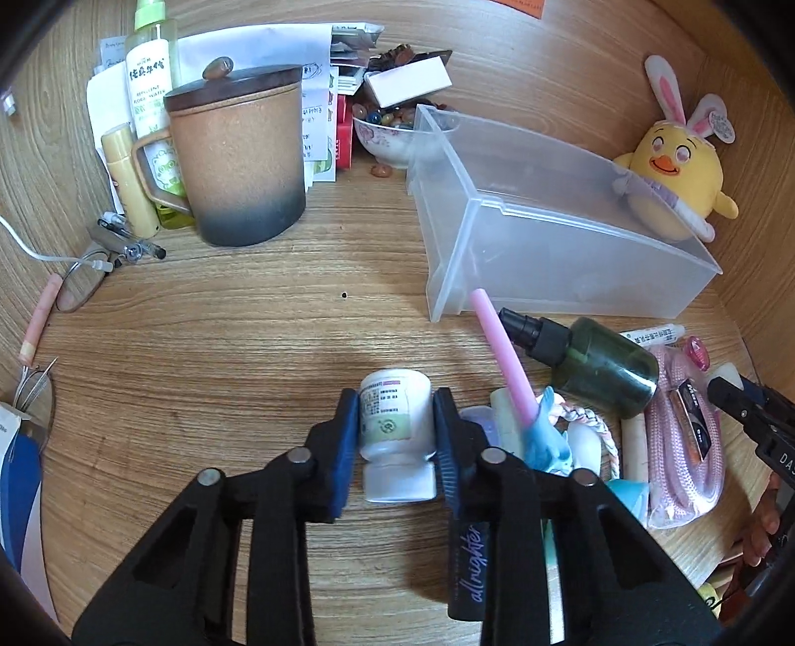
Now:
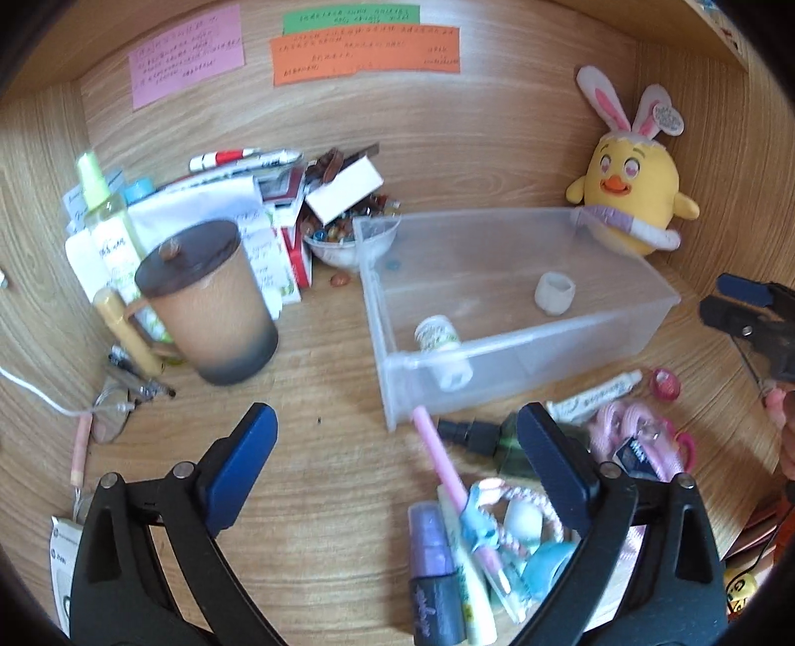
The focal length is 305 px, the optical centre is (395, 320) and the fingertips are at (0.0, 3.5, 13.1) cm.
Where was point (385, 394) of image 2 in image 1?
[453, 254]
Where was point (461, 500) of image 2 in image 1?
[531, 406]
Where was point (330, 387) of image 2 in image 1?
[361, 263]
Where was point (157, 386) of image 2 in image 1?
[146, 246]
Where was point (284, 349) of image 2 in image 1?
[309, 220]
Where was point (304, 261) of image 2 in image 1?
[350, 139]
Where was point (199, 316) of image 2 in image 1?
[232, 138]
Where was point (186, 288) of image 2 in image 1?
[228, 102]
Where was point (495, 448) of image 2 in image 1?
[562, 358]
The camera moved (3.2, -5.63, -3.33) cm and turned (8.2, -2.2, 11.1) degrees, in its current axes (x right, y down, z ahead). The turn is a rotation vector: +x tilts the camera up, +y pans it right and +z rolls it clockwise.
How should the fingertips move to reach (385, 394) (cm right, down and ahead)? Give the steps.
Same point in image 1: (453, 254)
Lens distortion: small
Corrected for the turn = (453, 254) rotated by (-8.2, 2.2, -11.1) degrees = (454, 287)
Disparity in y = 287 − 394 = -107 px
Pixels from centre = 287 − 320 = -33 px
Depth = (focal length × move down − pixels from centre × move ahead) ÷ disparity = (305 × (-5.63) − (-33) × (-3.33)) ÷ (-107) = (-1717.15 − 109.89) ÷ (-107) = -1827.04 ÷ (-107) = 17.1 cm
Right of the camera ≈ -0.6 cm
Down from the camera ≈ 4.3 cm
Offset = (right, down, depth) − fingertips = (-0.6, 4.3, 17.1) − (0.0, 3.5, 13.1) = (-0.6, 0.8, 4.0) cm
Is that point where the fingertips would close? no
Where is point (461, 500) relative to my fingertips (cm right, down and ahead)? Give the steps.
Same point in image 1: (531, 406)
Lens distortion: significant, but it mostly cancels in the depth
Corrected for the turn = (531, 406) rotated by (-8.2, 2.2, -11.1) degrees = (571, 426)
Disparity in x = 571 − 461 = 110 px
Pixels from centre = 571 − 395 = 176 px
Depth = (focal length × move right − pixels from centre × move ahead) ÷ disparity = (305 × 3.2 − 176 × (-3.33)) ÷ 110 = (976 − (-586.08)) ÷ 110 = 1562.08 ÷ 110 = 14.2 cm
Right of the camera ≈ 3.6 cm
Down from the camera ≈ 9.8 cm
Offset = (right, down, depth) − fingertips = (3.6, 9.8, 14.2) − (0.0, 3.5, 13.1) = (3.6, 6.3, 1.1) cm
Is that point where the fingertips would close? no
